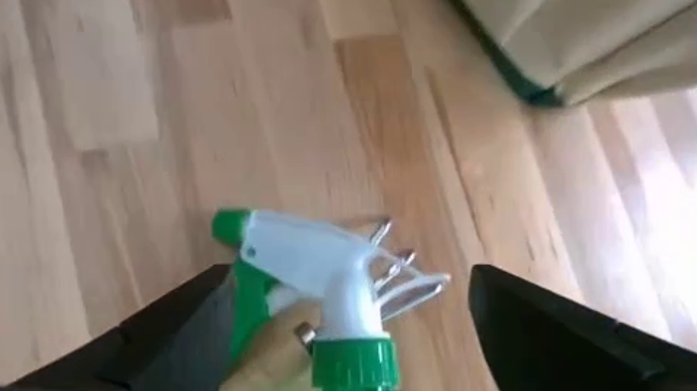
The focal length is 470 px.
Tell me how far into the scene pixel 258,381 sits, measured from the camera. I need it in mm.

around 169 millimetres

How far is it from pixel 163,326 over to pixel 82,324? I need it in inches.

around 5.1 inches

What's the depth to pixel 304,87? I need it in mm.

around 222 millimetres

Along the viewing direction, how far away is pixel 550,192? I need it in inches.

around 9.8 inches

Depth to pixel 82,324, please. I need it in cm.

around 17.4 centimetres

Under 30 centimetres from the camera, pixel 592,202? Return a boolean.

true

